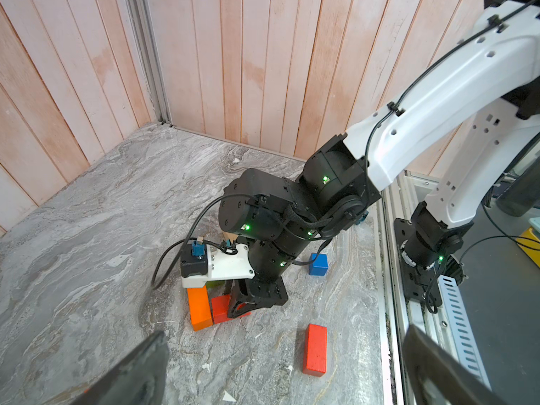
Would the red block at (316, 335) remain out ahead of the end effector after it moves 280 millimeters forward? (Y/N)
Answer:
N.
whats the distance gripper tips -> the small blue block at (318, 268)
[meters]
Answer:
0.366 meters.
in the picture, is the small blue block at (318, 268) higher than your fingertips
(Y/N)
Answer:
Y.
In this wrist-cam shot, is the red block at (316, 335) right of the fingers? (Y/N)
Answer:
Y.
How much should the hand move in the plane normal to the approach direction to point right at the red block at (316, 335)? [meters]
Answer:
Right by 0.048 meters; down by 0.246 meters.
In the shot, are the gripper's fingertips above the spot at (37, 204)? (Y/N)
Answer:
N.
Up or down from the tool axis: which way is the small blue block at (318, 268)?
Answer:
Down.
